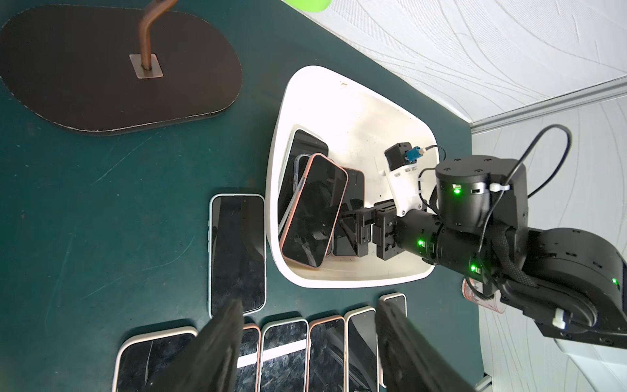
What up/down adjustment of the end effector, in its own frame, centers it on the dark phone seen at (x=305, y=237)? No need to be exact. 0.10 m down.
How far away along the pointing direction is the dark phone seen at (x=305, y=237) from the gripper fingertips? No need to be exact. 0.18 m.
